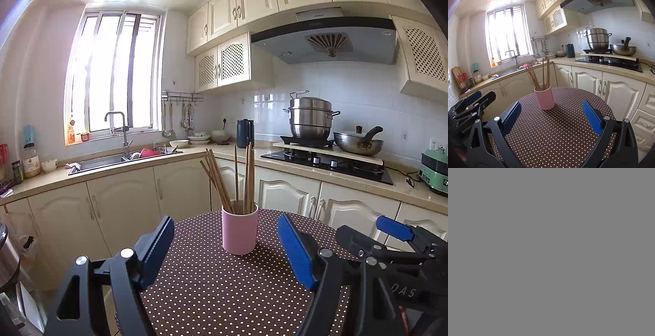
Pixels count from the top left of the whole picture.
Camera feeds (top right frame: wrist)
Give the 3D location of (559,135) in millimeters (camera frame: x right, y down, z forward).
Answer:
(25, 201, 235)

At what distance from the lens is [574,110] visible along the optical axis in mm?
339

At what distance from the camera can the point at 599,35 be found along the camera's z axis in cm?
65.2

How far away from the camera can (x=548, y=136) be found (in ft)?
0.78

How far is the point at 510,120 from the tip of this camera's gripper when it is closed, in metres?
0.07

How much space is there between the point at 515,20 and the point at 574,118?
6.716 ft

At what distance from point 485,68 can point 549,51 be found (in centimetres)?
149.1

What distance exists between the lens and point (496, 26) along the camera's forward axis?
3.753 feet

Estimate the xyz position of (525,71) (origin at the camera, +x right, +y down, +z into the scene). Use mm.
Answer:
(-368, -108, 1084)

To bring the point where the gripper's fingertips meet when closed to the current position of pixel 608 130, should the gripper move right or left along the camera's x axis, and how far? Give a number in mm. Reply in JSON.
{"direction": "right", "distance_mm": 49}

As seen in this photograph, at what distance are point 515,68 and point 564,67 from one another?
0.99 meters

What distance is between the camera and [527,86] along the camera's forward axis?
1.14 m

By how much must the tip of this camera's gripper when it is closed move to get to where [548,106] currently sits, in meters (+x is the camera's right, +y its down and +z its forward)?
(-0.022, 0.098, 0.248)

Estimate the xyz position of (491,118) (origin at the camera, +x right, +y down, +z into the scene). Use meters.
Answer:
(-1.039, 0.667, 0.928)

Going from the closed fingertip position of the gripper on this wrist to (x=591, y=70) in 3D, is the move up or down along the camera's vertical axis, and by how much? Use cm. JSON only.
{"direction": "up", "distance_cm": 11.6}

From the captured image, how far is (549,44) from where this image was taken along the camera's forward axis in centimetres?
174.7

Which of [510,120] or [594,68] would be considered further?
[594,68]

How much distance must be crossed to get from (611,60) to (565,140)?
716 mm

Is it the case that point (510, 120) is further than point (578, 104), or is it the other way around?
point (578, 104)

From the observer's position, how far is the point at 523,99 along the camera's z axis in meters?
0.51

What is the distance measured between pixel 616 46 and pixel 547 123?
81.2cm

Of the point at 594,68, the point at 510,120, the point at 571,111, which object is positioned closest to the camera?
the point at 510,120

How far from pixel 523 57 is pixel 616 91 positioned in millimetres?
1690

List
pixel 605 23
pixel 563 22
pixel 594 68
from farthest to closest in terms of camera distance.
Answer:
pixel 563 22 > pixel 605 23 > pixel 594 68

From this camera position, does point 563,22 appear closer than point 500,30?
Yes

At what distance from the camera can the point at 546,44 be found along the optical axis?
67.48 inches

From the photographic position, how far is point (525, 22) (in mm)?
1406
